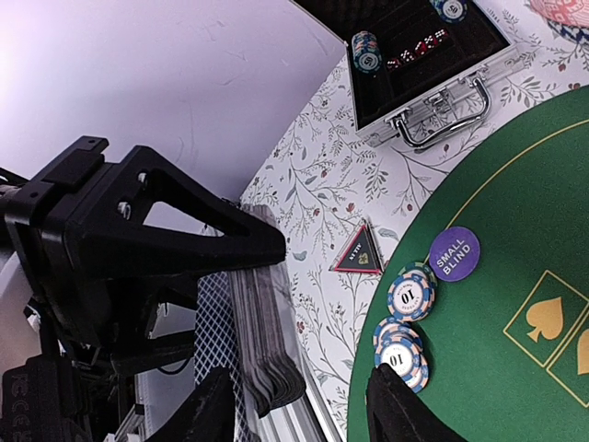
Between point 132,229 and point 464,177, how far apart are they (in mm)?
265

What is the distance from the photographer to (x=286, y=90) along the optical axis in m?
0.57

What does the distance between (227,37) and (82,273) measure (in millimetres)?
520

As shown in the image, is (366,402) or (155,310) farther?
(366,402)

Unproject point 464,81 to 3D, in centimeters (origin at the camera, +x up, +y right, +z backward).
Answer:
(13.5, 16.4, -25.7)

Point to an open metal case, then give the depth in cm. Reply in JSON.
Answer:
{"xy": [423, 55], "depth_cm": 32.7}

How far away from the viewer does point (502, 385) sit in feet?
0.55

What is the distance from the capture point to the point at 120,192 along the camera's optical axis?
0.10 meters

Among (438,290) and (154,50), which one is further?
(154,50)

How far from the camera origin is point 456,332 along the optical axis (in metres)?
0.21

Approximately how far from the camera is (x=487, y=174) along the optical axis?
9.33 inches

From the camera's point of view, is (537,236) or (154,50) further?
(154,50)

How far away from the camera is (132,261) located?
92 mm

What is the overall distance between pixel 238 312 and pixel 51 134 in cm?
59.0

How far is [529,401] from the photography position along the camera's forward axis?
0.481 feet

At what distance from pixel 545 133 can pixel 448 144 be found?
3.95 inches

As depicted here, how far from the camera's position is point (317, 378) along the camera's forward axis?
29.9cm

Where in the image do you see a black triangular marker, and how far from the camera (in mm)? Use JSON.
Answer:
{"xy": [359, 251], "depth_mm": 318}

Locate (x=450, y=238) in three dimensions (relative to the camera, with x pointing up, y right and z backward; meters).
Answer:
(-0.016, 0.129, -0.242)
